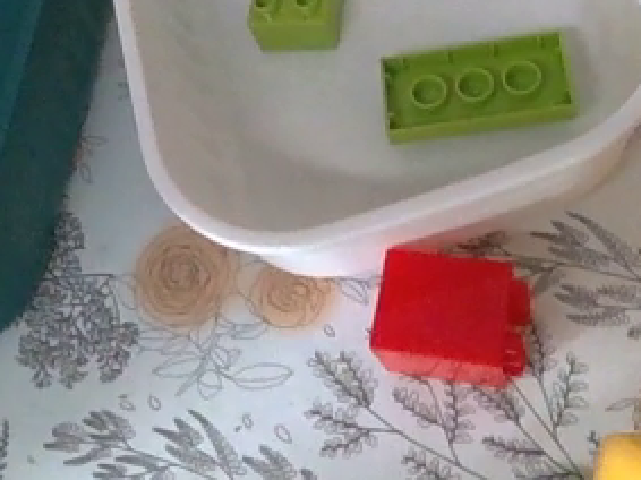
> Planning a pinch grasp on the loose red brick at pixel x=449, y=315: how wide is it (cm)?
4.9 centimetres
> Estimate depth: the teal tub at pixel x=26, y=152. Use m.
0.307 metres
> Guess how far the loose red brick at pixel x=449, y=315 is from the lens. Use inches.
10.2 inches
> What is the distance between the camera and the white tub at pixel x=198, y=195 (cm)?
27.7 centimetres
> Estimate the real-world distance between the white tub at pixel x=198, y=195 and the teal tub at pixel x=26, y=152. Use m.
0.070 metres
